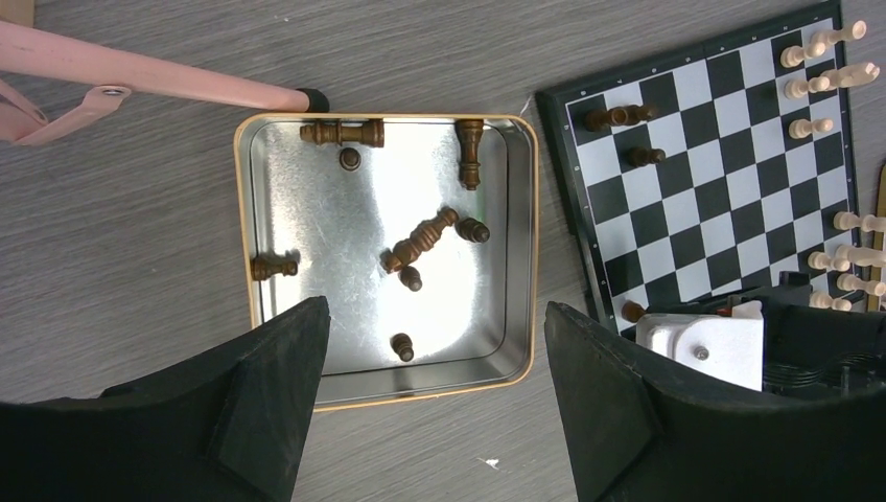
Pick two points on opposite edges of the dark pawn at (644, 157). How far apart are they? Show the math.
Physical span ≈ 2.7 cm
Edge pixels: (628, 157), (665, 157)
Span in the image = 665 − 628 = 37 px
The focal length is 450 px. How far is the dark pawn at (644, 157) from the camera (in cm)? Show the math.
Distance = focal length × physical span ÷ span in the image = 450 × 2.7 ÷ 37 = 32.8 cm
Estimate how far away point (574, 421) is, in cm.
11.7
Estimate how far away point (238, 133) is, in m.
0.25
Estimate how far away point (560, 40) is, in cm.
34.0
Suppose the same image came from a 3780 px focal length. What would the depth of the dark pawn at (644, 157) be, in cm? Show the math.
Distance = focal length × physical span ÷ span in the image = 3780 × 2.7 ÷ 37 = 275.8 cm
